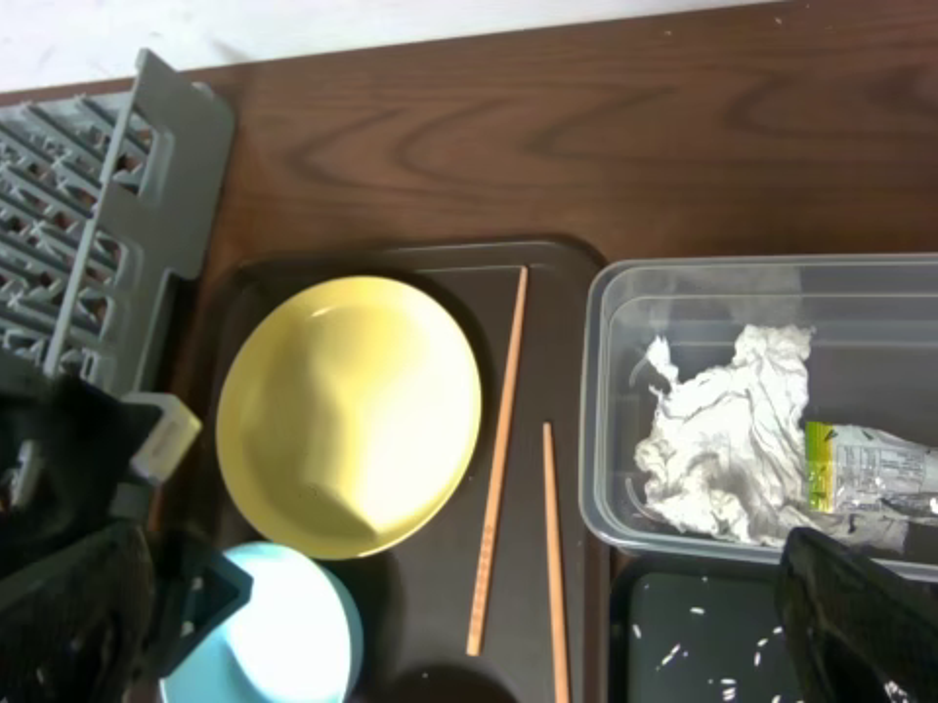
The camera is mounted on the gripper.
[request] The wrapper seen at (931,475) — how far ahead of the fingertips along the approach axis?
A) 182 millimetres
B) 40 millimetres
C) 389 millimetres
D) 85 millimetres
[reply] A) 182 millimetres
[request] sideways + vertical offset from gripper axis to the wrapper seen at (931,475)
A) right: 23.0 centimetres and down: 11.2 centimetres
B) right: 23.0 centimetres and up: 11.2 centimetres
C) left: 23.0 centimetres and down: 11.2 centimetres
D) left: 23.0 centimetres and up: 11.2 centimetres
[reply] A) right: 23.0 centimetres and down: 11.2 centimetres
